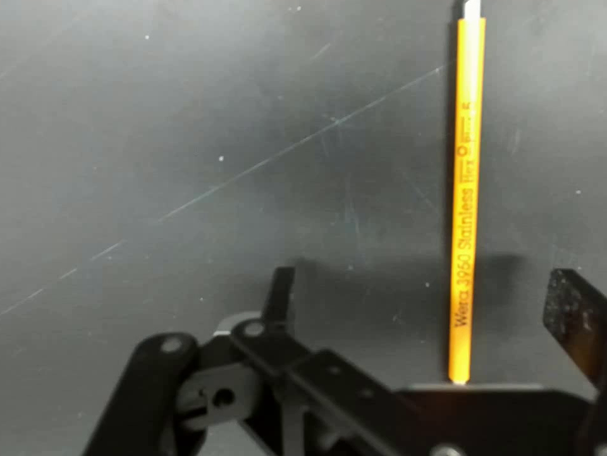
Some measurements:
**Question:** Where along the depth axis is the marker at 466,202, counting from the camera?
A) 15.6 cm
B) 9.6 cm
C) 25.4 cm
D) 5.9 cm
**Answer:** A) 15.6 cm

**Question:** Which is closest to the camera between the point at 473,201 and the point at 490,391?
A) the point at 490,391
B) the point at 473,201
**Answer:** A) the point at 490,391

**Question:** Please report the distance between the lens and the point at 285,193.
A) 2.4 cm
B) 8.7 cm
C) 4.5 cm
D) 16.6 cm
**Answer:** D) 16.6 cm

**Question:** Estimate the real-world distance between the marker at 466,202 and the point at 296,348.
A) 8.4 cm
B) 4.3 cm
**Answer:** A) 8.4 cm

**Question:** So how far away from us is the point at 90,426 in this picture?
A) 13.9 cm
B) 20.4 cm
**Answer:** B) 20.4 cm

